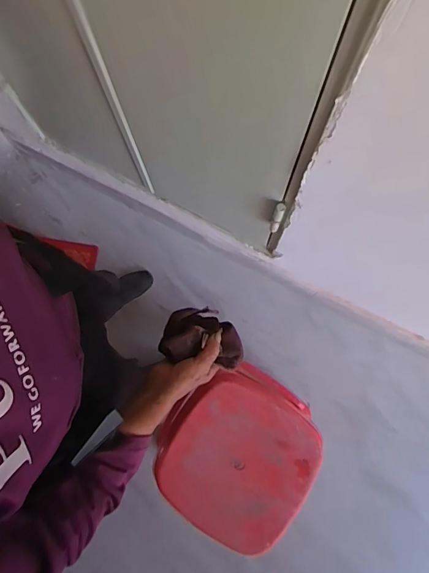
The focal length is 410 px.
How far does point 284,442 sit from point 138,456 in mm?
448

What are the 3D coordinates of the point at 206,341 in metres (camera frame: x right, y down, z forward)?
(-0.011, 0.073, 0.552)

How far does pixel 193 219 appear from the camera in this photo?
122.7 centimetres

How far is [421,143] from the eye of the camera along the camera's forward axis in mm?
950

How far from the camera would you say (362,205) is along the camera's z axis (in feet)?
3.382

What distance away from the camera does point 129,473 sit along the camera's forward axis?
0.456m

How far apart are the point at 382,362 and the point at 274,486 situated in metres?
0.835

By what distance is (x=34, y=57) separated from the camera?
873mm

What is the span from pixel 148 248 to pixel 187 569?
3.122 feet

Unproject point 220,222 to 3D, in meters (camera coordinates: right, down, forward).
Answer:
(0.018, -0.178, 1.145)

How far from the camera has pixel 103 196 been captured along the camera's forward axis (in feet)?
4.688

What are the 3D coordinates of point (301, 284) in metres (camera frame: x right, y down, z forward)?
(0.282, -0.007, 1.339)

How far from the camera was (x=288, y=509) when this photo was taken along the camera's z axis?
2.588ft

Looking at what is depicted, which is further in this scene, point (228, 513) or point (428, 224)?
point (428, 224)

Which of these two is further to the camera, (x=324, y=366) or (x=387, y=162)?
(x=324, y=366)

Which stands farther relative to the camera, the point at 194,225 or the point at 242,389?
the point at 194,225

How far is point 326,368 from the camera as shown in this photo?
140.6 cm

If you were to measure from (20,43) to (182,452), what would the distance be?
2.950 ft

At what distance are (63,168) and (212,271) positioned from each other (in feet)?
2.034

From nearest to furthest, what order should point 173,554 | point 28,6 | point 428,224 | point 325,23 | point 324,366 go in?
point 325,23
point 28,6
point 428,224
point 173,554
point 324,366

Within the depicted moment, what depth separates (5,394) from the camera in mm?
290

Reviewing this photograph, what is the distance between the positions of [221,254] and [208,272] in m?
0.082

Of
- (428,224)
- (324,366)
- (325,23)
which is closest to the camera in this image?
(325,23)
